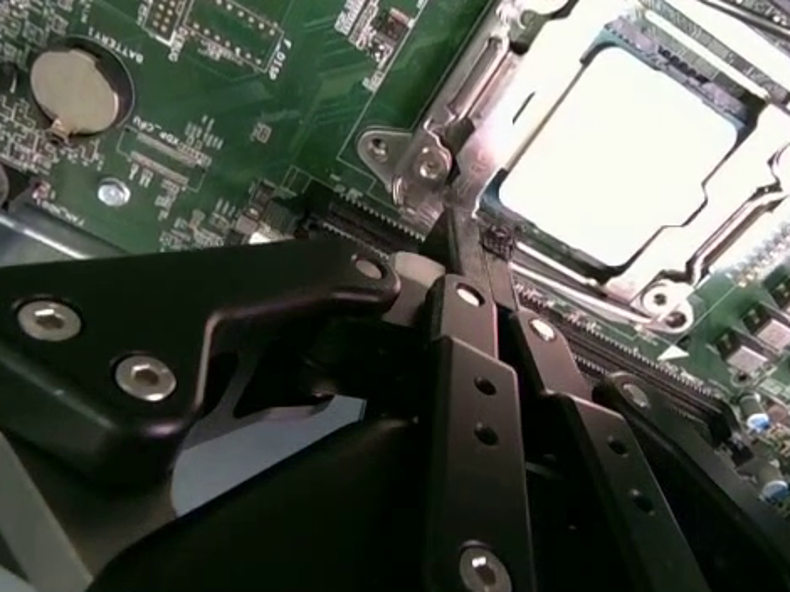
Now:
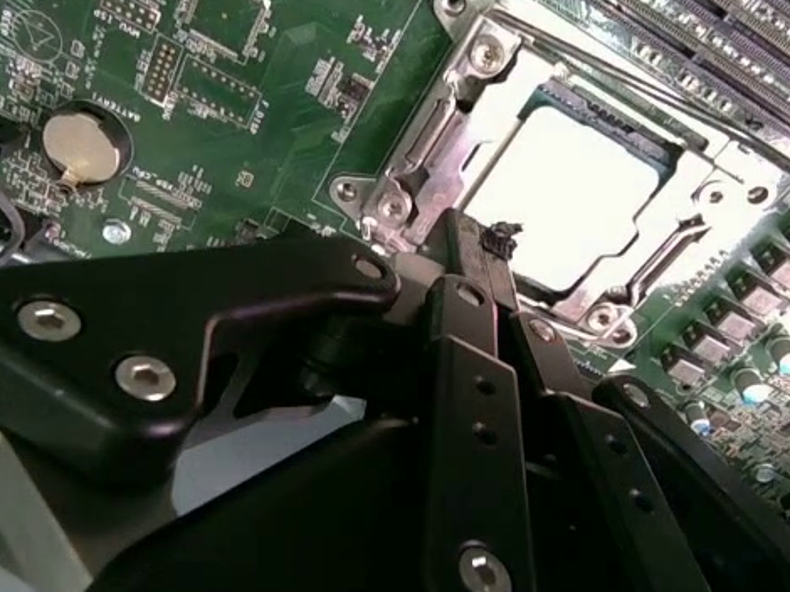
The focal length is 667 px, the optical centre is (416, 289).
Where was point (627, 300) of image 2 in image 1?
[687, 277]
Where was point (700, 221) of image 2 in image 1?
[776, 187]
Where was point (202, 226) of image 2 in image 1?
[211, 187]
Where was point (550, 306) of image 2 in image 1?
[601, 284]
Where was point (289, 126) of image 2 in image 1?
[315, 71]
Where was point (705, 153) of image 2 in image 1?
[788, 108]
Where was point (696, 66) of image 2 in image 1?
[789, 3]
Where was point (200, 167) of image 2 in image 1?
[211, 118]
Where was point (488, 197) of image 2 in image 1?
[540, 155]
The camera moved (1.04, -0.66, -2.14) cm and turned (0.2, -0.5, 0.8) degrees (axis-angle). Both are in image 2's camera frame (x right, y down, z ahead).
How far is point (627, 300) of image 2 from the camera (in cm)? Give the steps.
Same point in image 1: (687, 277)
Lens distortion: small
Corrected for the turn = (687, 277) rotated by (-0.2, 0.5, -0.8) degrees = (694, 275)
Disparity in x = 694 − 627 = 67 px
Pixels from centre = 694 − 416 = 278 px
Depth = (focal length × move right − pixels from centre × move ahead) / disparity = (667 × 1.04 − 278 × (-2.14)) / 67 = (693.68 − (-594.92)) / 67 = 1288.6 / 67 = 19.2 cm
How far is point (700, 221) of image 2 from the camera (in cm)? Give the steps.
Same point in image 1: (776, 187)
Lens distortion: small
Corrected for the turn = (776, 187) rotated by (-0.2, 0.5, -0.8) degrees = (782, 184)
Disparity in x = 782 − 700 = 82 px
Pixels from centre = 782 − 416 = 366 px
Depth = (focal length × move right − pixels from centre × move ahead) / disparity = (667 × 1.04 − 366 × (-2.14)) / 82 = (693.68 − (-783.24)) / 82 = 1476.92 / 82 = 18.0 cm
